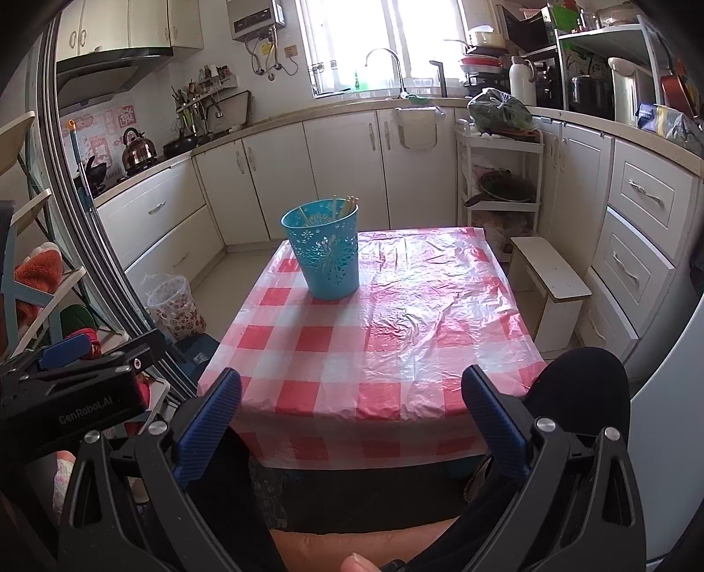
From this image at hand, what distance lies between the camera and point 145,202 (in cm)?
101.2

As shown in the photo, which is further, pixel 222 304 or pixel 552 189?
pixel 222 304

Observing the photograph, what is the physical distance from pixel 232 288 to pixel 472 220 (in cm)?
128.5

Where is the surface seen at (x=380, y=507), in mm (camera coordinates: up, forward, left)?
(-559, 549, -74)

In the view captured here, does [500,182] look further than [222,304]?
No

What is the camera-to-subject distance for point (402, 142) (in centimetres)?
113.6

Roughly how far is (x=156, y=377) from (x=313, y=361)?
1.457ft

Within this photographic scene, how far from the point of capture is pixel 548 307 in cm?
67.5

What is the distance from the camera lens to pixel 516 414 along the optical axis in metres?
0.074

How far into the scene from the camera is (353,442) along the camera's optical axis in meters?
0.342

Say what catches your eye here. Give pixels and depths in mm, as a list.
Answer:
- chopsticks [350,204]: 456 mm
- low white stool [550,282]: 684 mm

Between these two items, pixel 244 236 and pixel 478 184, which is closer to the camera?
pixel 478 184

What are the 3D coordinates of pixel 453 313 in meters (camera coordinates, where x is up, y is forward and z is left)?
(-0.032, 0.429, -0.169)

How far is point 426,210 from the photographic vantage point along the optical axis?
1.352m

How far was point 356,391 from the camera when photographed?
0.346 metres

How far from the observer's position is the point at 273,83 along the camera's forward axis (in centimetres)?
140.5

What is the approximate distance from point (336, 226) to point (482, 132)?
893 millimetres

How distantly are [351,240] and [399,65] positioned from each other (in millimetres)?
1646
